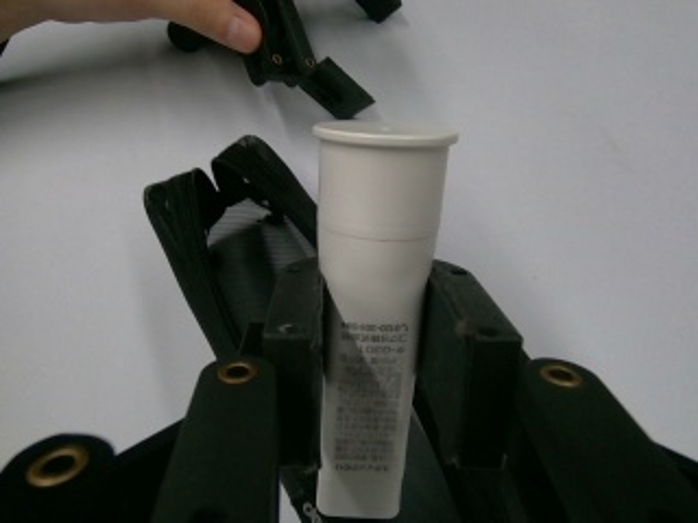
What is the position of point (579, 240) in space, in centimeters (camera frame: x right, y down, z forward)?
(12.0, -1.1, 25.4)

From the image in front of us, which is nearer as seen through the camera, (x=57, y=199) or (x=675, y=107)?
(x=57, y=199)

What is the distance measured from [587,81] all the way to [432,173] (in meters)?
0.28

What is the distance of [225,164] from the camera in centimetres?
19.4

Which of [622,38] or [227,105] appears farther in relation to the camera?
[622,38]

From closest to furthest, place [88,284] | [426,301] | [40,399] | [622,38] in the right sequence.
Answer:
[426,301] < [40,399] < [88,284] < [622,38]

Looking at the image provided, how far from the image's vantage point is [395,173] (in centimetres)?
8.4

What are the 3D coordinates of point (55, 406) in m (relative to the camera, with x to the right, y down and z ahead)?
(-0.138, 0.068, 0.215)

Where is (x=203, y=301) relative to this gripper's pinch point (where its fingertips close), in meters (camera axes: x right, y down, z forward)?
(-0.058, 0.009, 0.065)

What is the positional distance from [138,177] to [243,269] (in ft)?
0.30

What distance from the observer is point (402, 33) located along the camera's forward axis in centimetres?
32.6

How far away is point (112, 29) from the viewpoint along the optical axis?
1.095ft

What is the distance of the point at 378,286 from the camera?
92mm

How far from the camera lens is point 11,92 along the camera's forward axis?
0.31m

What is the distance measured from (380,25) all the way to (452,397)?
0.31 meters

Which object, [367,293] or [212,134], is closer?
[367,293]

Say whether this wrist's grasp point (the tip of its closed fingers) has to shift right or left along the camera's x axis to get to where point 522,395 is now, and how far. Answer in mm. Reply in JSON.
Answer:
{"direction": "right", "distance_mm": 23}

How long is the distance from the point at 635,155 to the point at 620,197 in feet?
0.11

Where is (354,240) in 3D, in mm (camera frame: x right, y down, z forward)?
(1, -4, 89)

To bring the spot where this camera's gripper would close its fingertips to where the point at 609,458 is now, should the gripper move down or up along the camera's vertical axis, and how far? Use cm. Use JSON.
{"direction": "down", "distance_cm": 1.7}

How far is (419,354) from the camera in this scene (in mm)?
106

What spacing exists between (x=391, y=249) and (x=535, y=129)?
0.773ft

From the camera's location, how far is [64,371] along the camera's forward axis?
0.729 ft

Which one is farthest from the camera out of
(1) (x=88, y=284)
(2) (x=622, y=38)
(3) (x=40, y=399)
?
(2) (x=622, y=38)

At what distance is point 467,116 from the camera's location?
29.2 cm

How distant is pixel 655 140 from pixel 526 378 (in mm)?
274

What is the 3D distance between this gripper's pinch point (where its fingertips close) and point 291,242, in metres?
0.14
